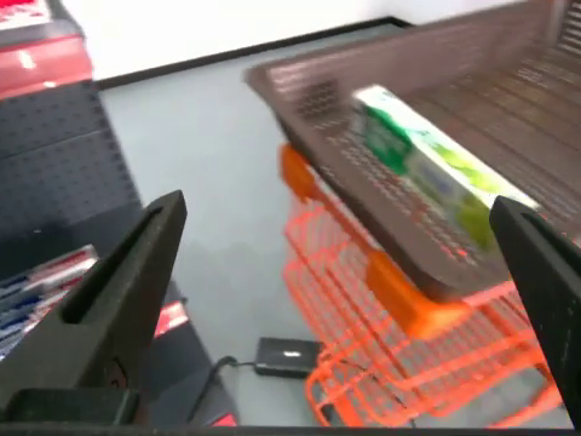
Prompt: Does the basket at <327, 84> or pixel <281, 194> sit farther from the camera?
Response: pixel <281, 194>

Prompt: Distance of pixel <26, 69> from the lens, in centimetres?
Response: approx. 37.6 cm

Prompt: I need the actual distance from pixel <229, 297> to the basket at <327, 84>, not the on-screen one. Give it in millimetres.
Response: approx. 792 mm

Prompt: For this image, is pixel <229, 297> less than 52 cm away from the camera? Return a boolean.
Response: false

